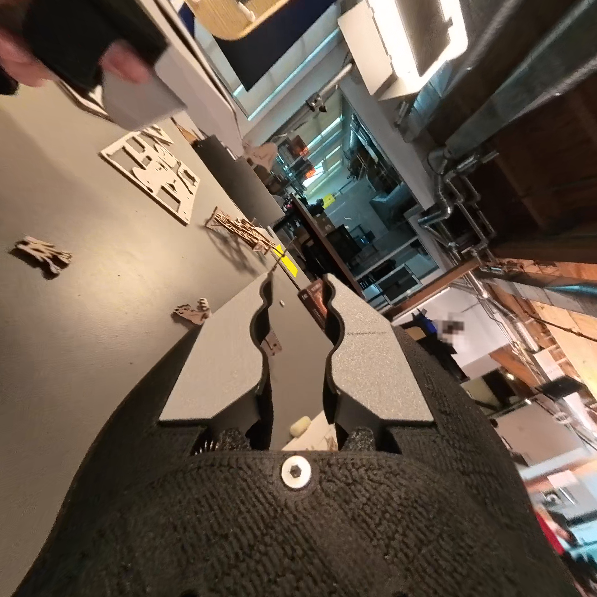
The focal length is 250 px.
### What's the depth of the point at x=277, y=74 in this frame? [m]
about 4.17 metres

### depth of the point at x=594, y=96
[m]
about 2.14 metres

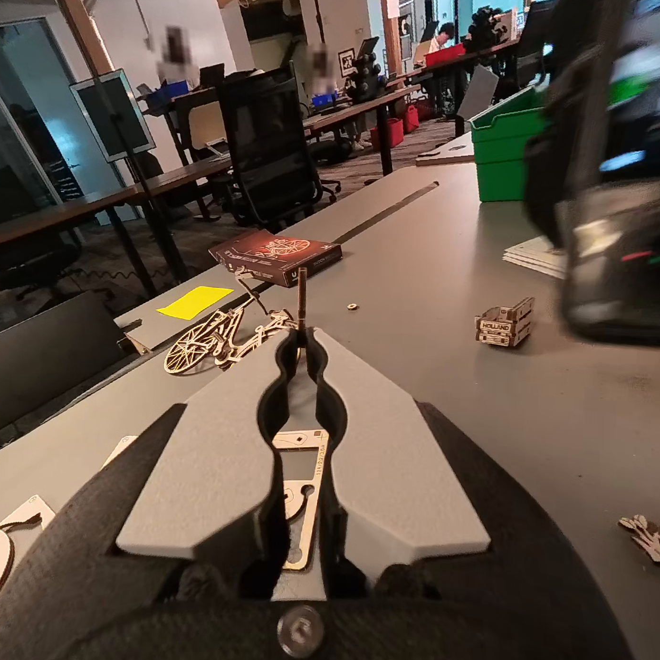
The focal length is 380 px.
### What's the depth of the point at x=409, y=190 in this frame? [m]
about 0.71 metres

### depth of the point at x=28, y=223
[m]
about 1.82 metres

